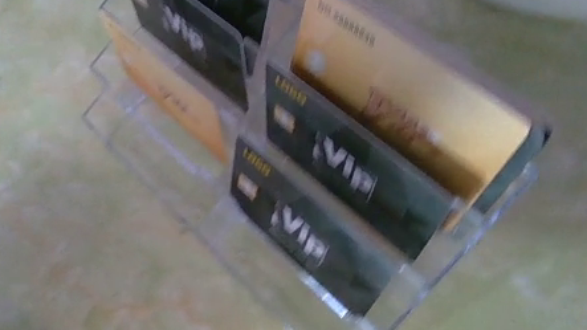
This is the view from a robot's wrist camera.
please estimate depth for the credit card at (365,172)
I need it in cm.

19.0

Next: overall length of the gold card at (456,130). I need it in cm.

8.5

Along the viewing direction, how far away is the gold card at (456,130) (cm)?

16.1

